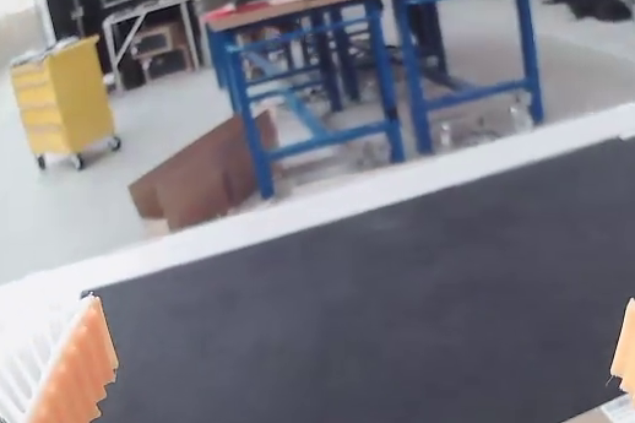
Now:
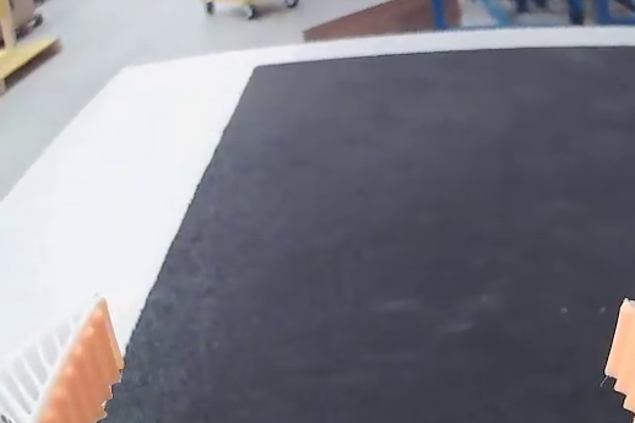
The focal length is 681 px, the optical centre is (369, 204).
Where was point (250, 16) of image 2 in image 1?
[79, 166]
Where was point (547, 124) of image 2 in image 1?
[351, 323]
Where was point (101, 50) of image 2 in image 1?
out of view
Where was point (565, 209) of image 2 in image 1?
out of view
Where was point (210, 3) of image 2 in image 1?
[40, 156]
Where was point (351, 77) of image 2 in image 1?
[166, 295]
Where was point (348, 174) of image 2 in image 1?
[179, 419]
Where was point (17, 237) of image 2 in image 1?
out of view
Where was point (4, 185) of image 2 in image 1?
out of view
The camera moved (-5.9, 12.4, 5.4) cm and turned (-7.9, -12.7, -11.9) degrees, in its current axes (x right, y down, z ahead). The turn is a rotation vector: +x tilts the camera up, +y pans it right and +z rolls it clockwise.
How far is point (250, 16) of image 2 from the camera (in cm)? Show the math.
Same point in image 1: (79, 166)
Lens distortion: too large to triangulate
Estimated depth ≈ 492.0 cm
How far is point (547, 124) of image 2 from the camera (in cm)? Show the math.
Same point in image 1: (351, 323)
Lens distortion: too large to triangulate
Estimated depth ≈ 68.7 cm
